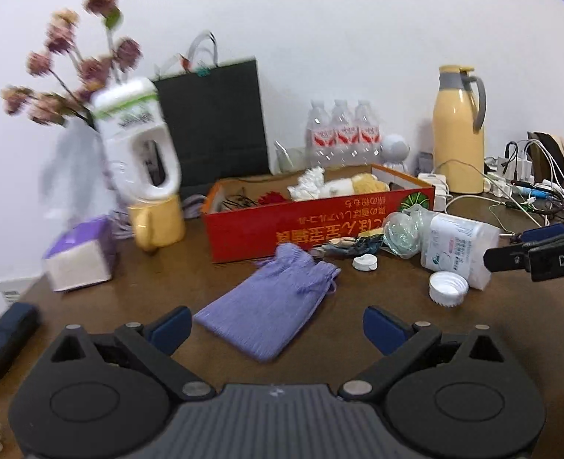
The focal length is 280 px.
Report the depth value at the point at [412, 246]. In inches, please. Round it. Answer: 12 inches.
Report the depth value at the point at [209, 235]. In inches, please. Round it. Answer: 13 inches.
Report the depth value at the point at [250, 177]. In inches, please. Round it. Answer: 23 inches.
